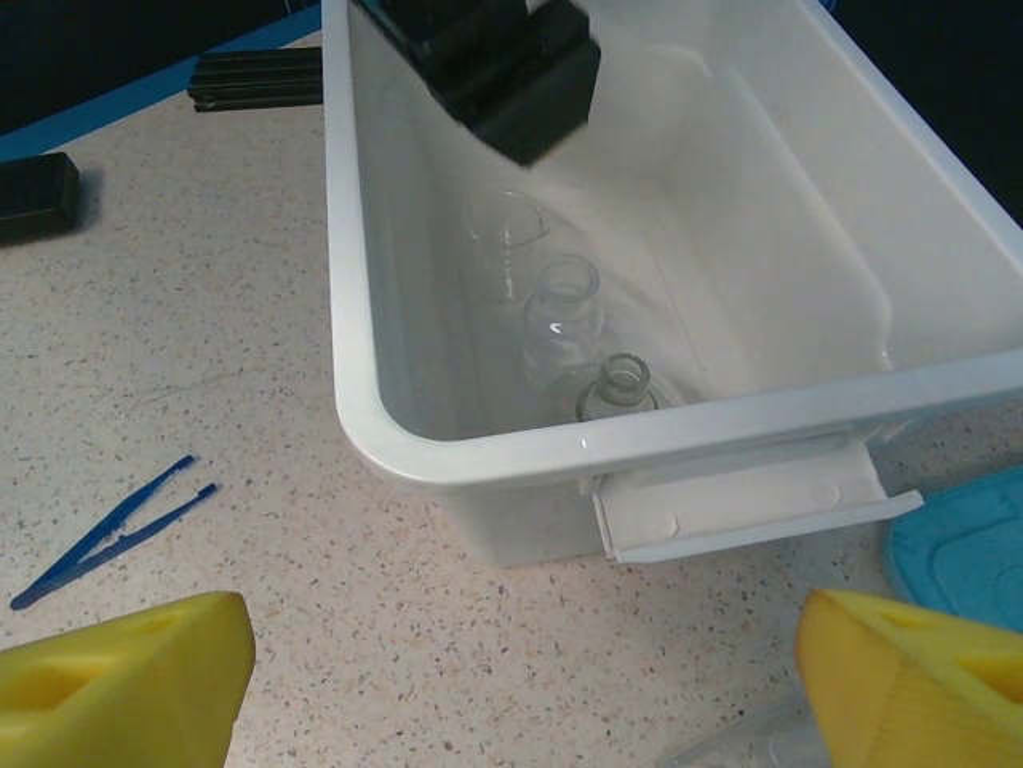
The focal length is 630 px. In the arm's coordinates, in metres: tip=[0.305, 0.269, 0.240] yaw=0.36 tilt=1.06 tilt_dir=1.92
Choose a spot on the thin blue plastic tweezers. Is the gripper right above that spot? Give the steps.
Thin blue plastic tweezers: pixel (112, 536)
Going straight down, the gripper lands at: (516, 753)
Offset right in the image ~ -0.218 m
Offset up in the image ~ 0.102 m
Image right, in the arm's axes = (cos(yaw), sin(yaw)) = (cos(0.36), sin(0.36)) = (0.936, 0.352)
Image up, in the arm's axes = (-sin(yaw), cos(yaw)) = (-0.352, 0.936)
Move = offset right * image right + offset up * image up = -0.218 * (0.936, 0.352) + 0.102 * (-0.352, 0.936) = (-0.240, 0.019) m
Target = tip + move = (0.305, 0.269) + (-0.240, 0.019) = (0.065, 0.288) m
Length of the move = sqrt((-0.240)**2 + 0.019**2) = 0.241 m
Lined up (within 0.02 m)? 0.241 >= 0.02, so no
